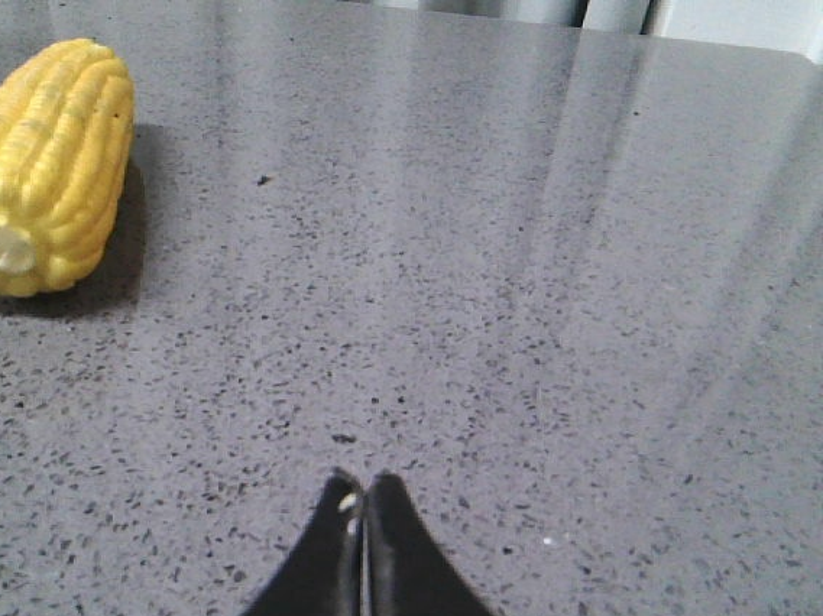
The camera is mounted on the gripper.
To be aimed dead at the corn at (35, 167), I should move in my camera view up.
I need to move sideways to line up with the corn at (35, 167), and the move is 3.6 in to the left.
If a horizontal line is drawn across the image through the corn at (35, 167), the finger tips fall below it.
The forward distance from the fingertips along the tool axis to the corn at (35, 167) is 4.3 in.
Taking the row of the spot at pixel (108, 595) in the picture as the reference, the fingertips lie above it.
